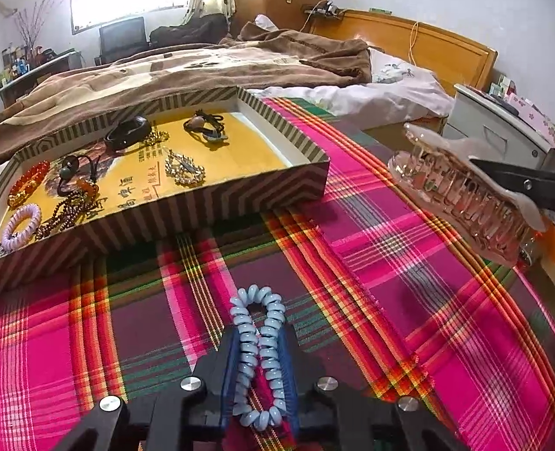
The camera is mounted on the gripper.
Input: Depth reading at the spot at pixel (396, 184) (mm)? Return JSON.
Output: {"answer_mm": 242}
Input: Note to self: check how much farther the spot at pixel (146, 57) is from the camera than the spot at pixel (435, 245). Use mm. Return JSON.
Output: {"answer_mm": 1036}
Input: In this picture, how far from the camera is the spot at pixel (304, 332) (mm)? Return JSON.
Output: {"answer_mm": 129}
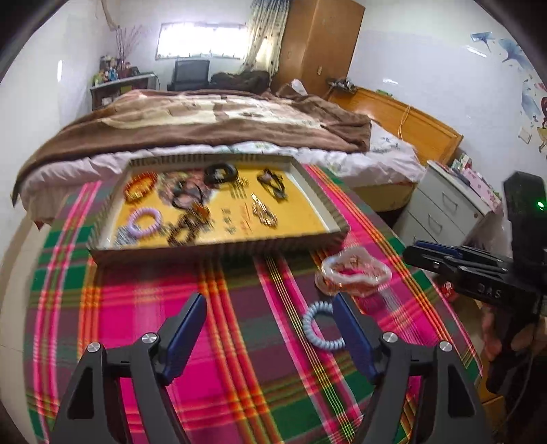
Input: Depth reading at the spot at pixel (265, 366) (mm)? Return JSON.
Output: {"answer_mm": 161}
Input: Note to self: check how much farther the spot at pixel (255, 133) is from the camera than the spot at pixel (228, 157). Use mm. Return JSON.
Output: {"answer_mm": 351}
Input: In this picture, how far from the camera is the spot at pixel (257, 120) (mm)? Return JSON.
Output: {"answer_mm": 894}
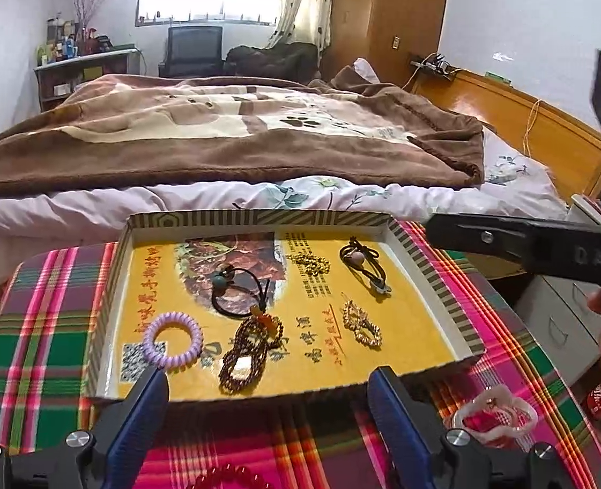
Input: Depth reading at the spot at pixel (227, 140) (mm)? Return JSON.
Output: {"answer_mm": 802}
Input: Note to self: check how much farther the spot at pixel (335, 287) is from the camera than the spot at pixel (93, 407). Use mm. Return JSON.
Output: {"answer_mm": 150}
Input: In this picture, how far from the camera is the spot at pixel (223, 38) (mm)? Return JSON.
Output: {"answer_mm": 2218}
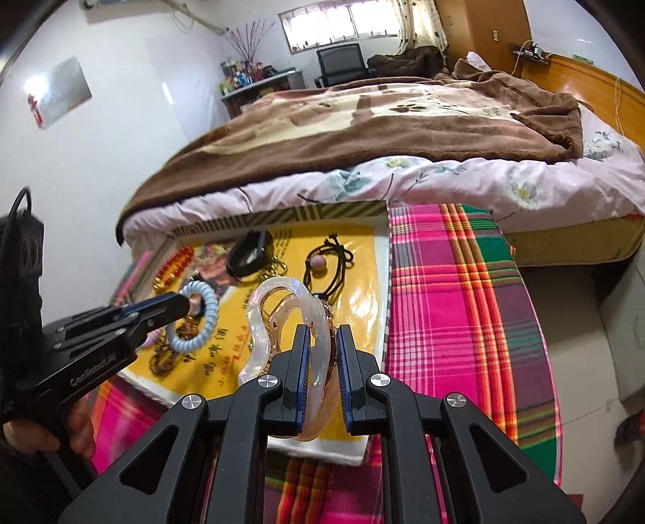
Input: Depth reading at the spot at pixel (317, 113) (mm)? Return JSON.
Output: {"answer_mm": 808}
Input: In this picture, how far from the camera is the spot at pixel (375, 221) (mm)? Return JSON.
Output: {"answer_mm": 253}
